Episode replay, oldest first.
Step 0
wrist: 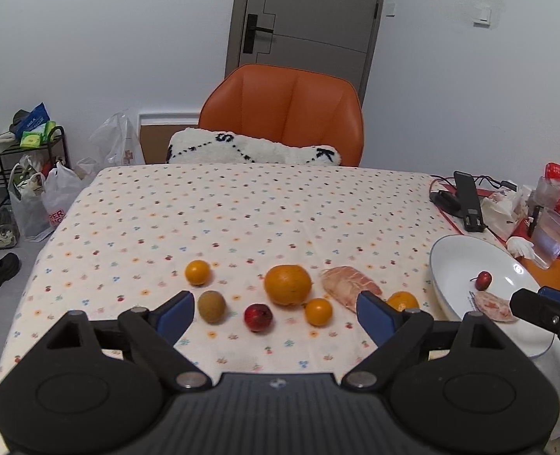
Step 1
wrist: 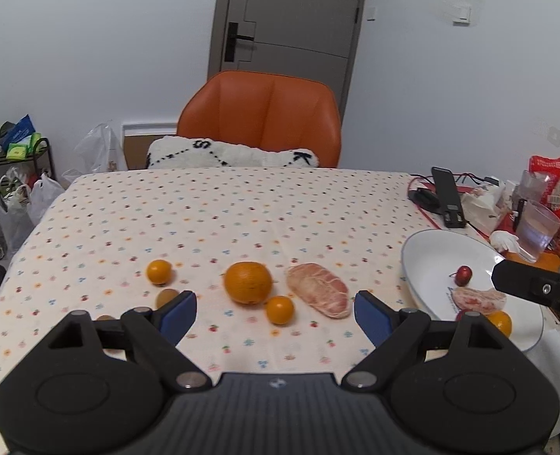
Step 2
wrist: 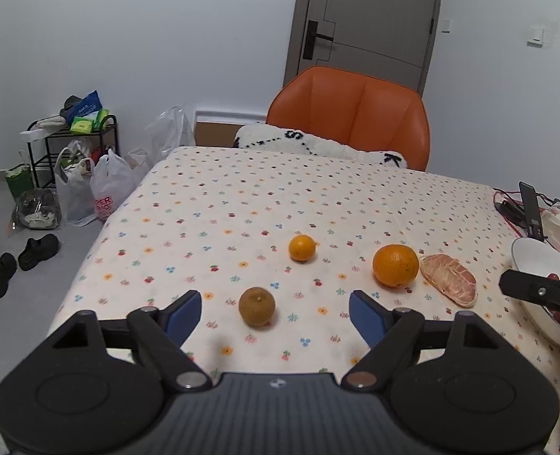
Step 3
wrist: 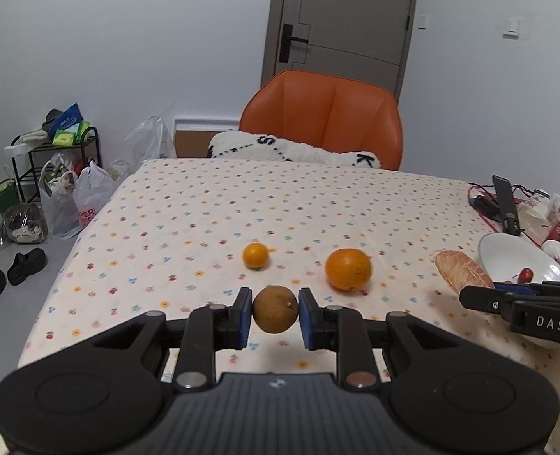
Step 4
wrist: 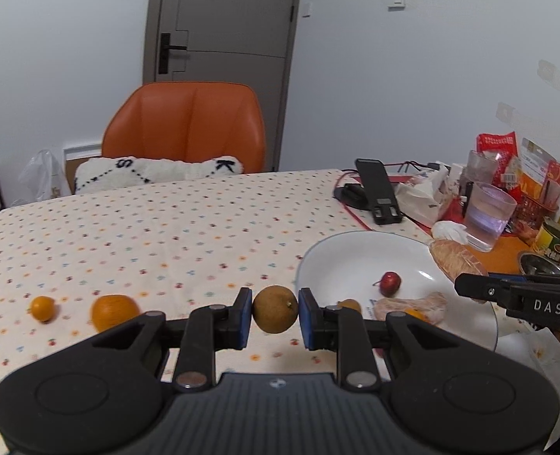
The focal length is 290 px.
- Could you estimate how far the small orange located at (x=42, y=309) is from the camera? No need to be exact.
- 0.19 meters
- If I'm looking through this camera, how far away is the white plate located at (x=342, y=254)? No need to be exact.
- 0.31 meters
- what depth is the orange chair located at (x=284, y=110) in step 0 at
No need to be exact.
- 0.82 meters
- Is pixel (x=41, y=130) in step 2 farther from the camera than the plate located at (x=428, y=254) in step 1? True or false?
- True
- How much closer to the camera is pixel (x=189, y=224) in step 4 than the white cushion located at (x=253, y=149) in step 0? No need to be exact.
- 0.38 meters
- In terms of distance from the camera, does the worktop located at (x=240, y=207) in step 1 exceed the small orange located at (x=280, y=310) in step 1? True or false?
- True
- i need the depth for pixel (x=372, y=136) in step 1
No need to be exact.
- 1.53 meters
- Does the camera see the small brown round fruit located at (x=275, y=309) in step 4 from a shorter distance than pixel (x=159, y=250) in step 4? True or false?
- True
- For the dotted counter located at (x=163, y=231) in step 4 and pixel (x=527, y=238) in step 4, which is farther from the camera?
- Pixel (x=527, y=238) in step 4
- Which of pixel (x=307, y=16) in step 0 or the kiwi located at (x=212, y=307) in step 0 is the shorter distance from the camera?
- The kiwi located at (x=212, y=307) in step 0
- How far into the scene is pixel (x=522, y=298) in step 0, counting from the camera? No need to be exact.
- 0.15 meters
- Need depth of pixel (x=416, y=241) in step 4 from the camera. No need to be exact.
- 0.32 meters
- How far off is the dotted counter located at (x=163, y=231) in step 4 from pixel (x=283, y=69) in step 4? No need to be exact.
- 1.64 meters
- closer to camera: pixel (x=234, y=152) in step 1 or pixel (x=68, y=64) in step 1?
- Pixel (x=234, y=152) in step 1
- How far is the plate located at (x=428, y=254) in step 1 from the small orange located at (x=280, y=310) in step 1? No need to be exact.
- 0.21 meters
